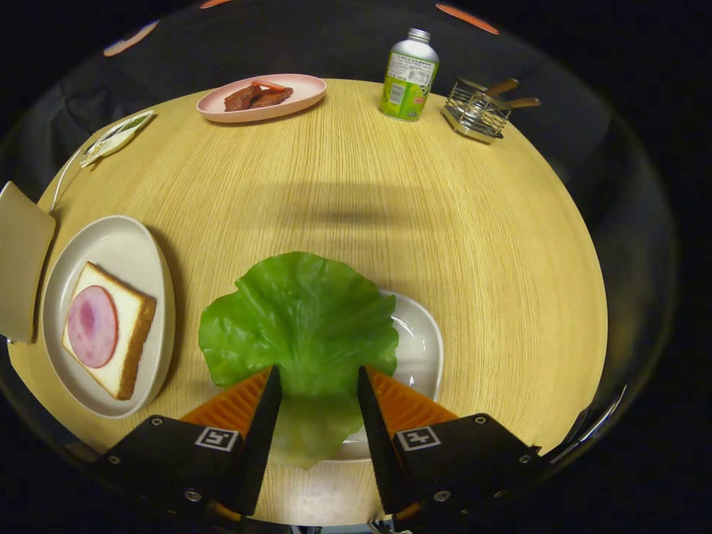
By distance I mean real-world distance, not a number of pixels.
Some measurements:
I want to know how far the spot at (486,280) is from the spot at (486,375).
0.095 metres
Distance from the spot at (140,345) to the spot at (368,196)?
0.247 metres
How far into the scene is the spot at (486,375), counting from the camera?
0.163 metres
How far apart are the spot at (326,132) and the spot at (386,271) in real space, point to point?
0.213 metres
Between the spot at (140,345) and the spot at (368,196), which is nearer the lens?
the spot at (140,345)
